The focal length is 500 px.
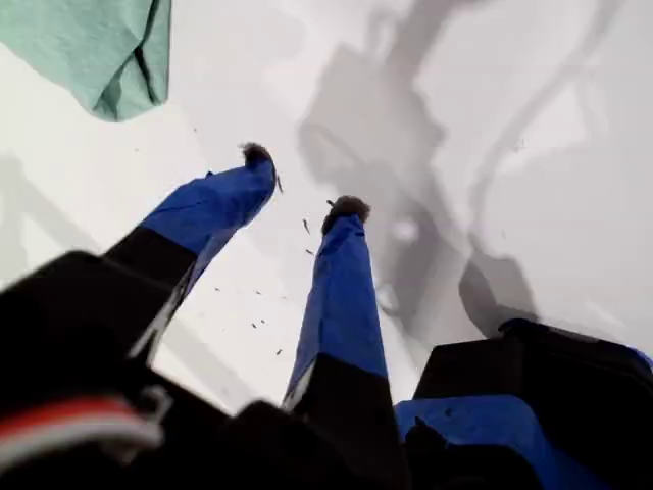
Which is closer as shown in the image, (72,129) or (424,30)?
(424,30)

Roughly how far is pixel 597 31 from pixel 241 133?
0.18 m

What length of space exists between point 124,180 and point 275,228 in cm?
11.6

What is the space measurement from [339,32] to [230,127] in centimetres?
8.5

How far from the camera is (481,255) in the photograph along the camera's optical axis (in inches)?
10.11

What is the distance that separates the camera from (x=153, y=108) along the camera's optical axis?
1.020 ft

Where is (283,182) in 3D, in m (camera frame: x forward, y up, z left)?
(0.289, 0.037, 0.024)

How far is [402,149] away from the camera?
255 mm

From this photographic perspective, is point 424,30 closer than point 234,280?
Yes

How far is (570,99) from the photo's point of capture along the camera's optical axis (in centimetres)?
21.6

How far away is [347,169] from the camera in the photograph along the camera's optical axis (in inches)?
10.65

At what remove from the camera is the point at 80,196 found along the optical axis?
0.36 meters

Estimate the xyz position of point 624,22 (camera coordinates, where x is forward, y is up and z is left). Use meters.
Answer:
(0.199, 0.088, -0.119)

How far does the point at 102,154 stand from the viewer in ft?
1.11

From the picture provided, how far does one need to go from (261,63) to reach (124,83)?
89 mm

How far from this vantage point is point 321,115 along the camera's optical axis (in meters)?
0.27
